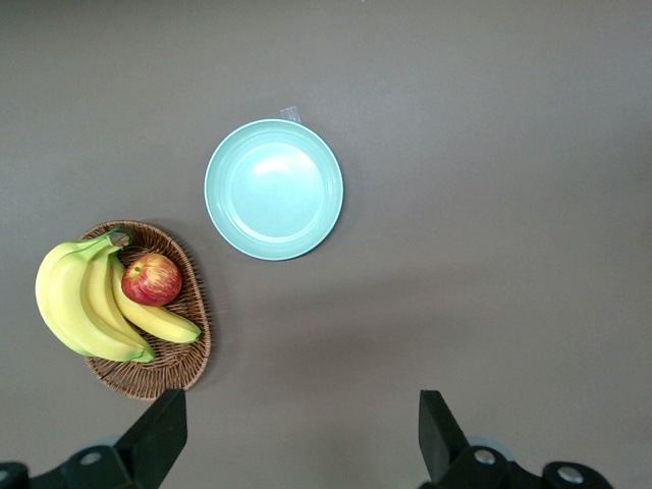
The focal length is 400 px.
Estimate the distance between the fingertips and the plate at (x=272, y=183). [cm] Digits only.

45

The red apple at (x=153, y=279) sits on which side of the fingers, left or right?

left

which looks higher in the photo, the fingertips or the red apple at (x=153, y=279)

the red apple at (x=153, y=279)

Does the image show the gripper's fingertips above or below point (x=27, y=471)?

above

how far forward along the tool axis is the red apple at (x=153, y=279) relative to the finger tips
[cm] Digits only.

37

